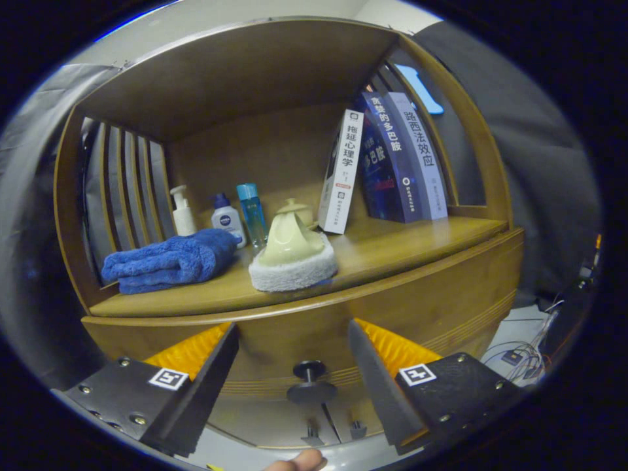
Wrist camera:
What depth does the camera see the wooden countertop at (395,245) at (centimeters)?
It's roughly 21.5cm from the lens.
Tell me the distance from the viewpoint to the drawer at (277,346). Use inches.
5.5in.
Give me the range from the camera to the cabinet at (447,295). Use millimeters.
155mm, roughly.
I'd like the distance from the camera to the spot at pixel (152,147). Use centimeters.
It's roughly 40.1cm from the lens.
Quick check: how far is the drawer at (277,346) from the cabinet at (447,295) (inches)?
Estimated: 5.9in.
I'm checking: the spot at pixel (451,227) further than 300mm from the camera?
No.
